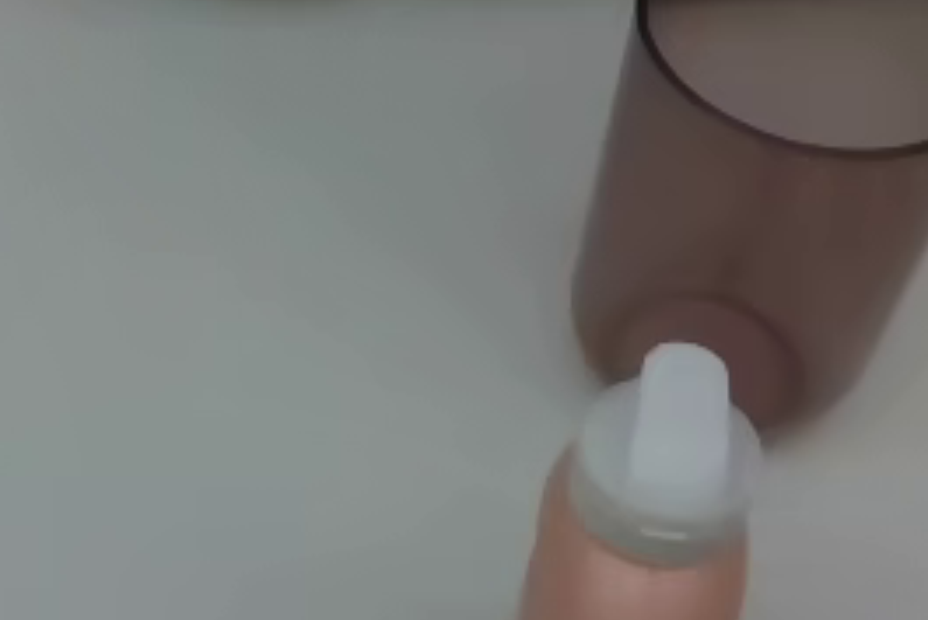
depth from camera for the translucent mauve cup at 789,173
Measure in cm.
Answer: Roughly 38.4 centimetres.
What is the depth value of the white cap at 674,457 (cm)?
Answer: Roughly 32.0 centimetres.
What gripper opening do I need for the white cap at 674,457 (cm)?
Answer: Roughly 2.7 centimetres.
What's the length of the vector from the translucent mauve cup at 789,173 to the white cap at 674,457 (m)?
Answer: Roughly 0.088 metres.
